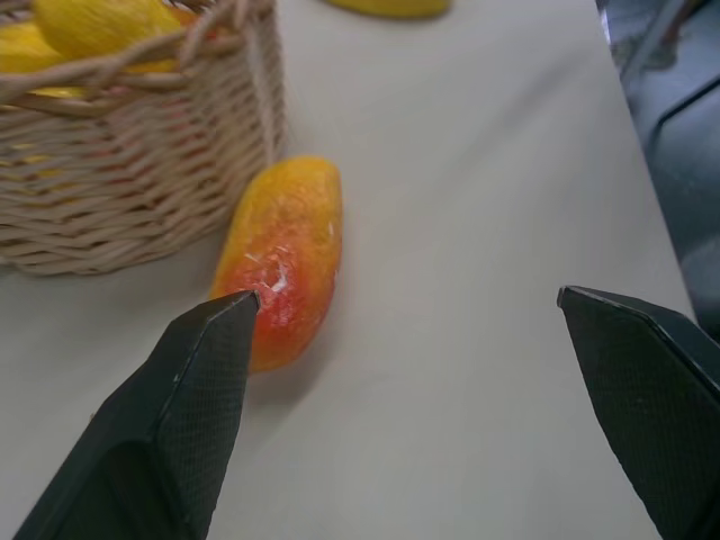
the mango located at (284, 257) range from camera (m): 0.179
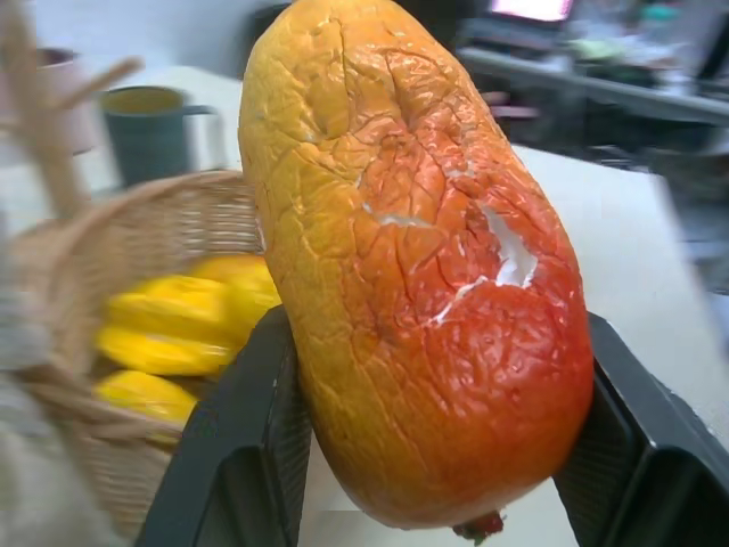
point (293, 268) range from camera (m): 0.071
